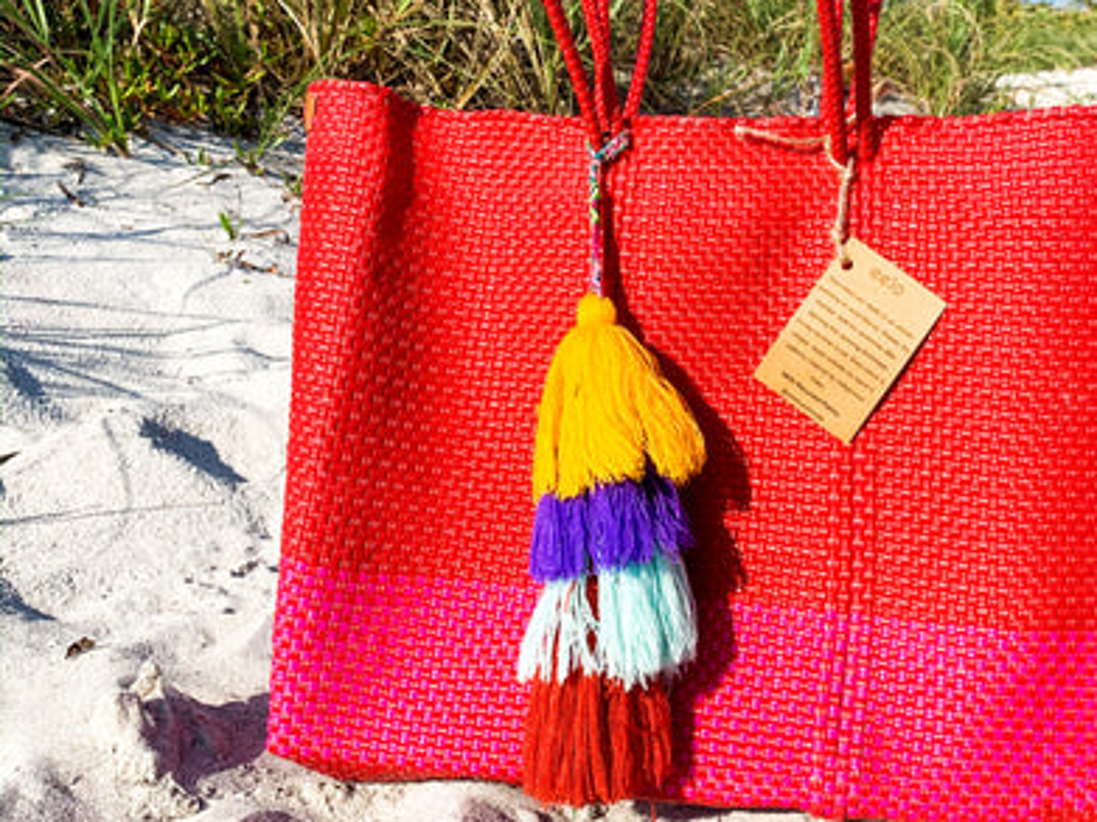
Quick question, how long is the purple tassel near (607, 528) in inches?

2.8 in

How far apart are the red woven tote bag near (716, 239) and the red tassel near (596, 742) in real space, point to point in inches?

9.4 in

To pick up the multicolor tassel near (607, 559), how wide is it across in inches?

2.6 in

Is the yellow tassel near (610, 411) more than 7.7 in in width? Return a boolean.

false

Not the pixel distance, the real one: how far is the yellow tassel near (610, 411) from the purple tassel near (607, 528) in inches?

2.1 in

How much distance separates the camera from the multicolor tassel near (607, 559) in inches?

35.2 in

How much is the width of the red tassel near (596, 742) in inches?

2.7 in

